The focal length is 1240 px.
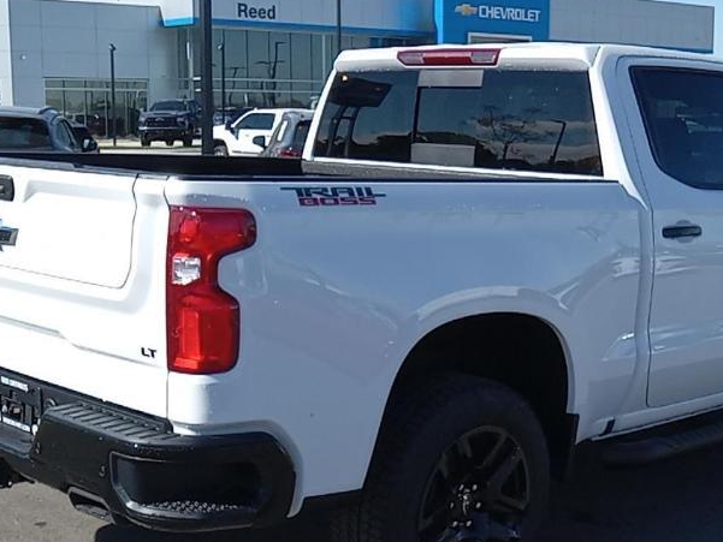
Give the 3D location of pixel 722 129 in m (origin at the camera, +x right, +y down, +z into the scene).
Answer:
(1.62, -0.64, 5.48)

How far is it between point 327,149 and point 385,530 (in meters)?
2.73

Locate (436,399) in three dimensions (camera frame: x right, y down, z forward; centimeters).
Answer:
(25, 43, 417)

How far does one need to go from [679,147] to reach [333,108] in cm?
188

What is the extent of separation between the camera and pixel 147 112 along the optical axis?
4650 centimetres

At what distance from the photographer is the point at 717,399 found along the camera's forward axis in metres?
5.41

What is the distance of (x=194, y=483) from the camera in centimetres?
366

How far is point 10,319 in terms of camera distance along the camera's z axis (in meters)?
4.31

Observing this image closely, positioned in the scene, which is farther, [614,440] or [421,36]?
[421,36]

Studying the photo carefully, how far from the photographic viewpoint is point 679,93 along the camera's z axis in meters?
5.31

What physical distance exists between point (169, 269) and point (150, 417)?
0.46m

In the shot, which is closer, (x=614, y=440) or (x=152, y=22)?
(x=614, y=440)

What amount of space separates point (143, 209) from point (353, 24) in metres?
57.0

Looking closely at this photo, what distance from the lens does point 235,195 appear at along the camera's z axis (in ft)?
11.7

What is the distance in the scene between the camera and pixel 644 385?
4940 mm

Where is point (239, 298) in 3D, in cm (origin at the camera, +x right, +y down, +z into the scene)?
(-35, 8, 359)

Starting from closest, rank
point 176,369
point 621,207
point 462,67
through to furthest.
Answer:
point 176,369 → point 621,207 → point 462,67

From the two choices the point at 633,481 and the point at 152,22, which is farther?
the point at 152,22

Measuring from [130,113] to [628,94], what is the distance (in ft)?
178

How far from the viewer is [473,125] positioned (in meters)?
5.55

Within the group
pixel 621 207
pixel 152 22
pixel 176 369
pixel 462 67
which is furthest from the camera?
pixel 152 22

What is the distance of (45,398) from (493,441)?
1.55m

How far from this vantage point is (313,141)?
6.34 metres
